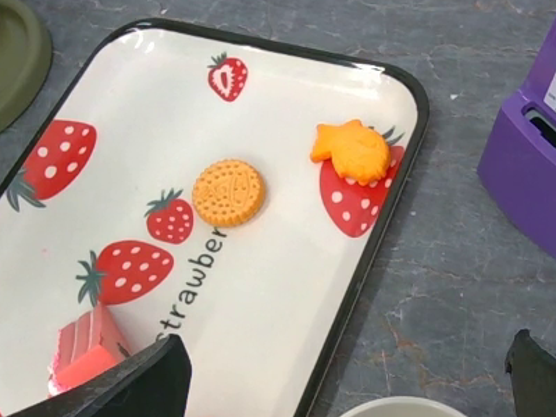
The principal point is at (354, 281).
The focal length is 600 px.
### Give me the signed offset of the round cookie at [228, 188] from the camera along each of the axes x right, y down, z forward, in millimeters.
(-82, -61, 392)

